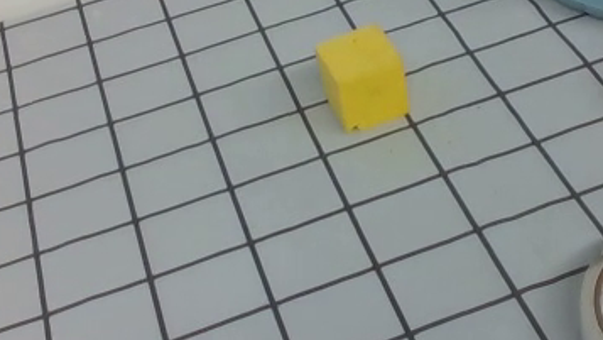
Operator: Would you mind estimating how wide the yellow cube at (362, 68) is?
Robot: 4.1 cm
